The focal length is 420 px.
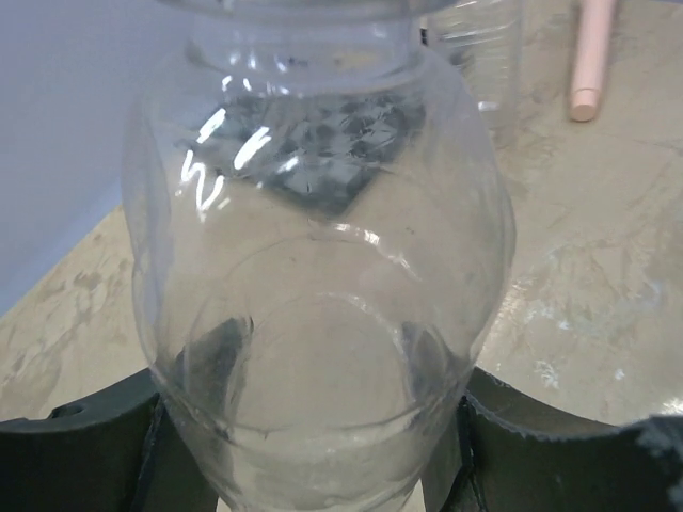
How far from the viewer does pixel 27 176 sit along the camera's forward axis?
537 millimetres

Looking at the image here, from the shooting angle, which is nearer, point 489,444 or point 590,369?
point 489,444

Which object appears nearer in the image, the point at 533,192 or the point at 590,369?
the point at 590,369

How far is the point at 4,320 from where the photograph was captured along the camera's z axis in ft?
1.808

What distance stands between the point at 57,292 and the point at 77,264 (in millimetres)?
45

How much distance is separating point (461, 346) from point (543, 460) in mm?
325

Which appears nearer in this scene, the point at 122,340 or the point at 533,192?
the point at 533,192

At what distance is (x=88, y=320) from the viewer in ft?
1.668

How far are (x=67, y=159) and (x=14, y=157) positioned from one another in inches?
2.30

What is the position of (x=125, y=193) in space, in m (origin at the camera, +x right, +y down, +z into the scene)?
(-0.328, -0.097, 0.607)

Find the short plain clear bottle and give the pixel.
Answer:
(321, 268)

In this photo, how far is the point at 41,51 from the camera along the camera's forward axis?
1.617 ft

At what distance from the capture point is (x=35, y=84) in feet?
1.647

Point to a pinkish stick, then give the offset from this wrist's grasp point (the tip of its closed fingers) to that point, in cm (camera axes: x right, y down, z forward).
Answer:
(589, 59), offset (27.4, -24.5, 30.5)

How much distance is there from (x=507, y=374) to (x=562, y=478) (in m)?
0.327

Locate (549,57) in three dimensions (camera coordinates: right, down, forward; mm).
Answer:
(249, -252, 511)

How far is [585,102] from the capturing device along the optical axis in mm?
432

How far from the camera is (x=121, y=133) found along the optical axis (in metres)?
0.598

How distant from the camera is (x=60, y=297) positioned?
543 millimetres
